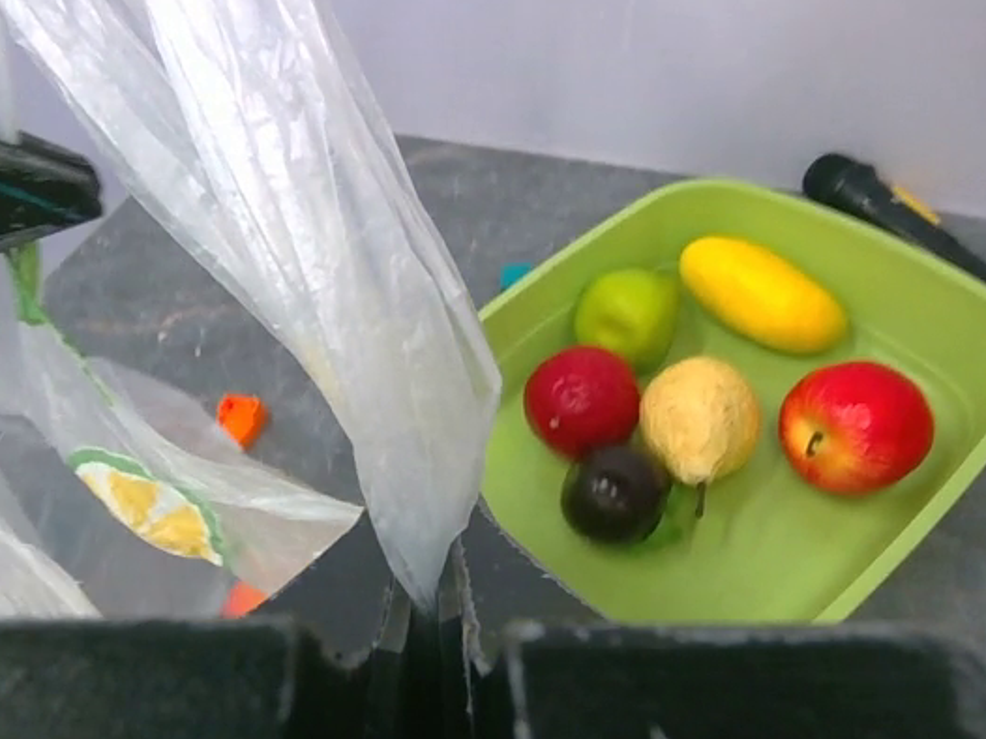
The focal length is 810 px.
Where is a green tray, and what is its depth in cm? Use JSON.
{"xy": [790, 552], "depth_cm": 47.4}
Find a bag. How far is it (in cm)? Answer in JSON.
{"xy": [194, 59], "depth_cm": 9.5}
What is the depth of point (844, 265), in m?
0.536
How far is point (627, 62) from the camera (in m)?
0.666
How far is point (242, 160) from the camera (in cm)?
9.4
